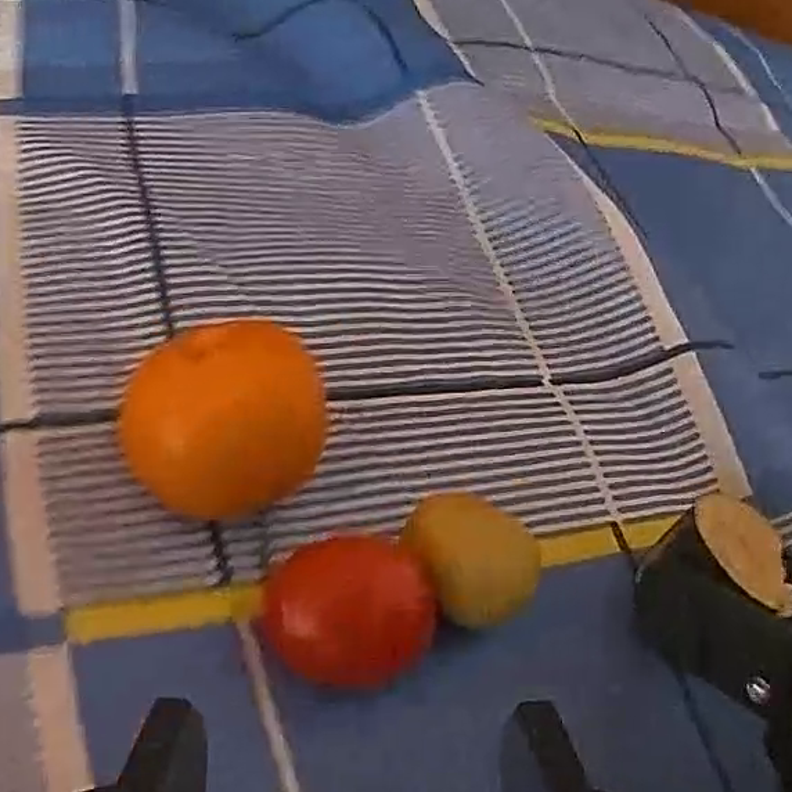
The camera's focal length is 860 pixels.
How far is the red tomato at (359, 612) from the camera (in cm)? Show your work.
Real size: about 3.1 cm
Edge pixels: (262, 612), (435, 612)
Size in pixels = 435 - 262 = 173 px
Distance from the camera = focal length * real size / size in pixels = 860 * 3.1 / 173 = 15.4 cm
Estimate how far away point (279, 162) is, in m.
0.234
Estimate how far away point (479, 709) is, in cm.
16.6
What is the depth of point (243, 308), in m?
0.203
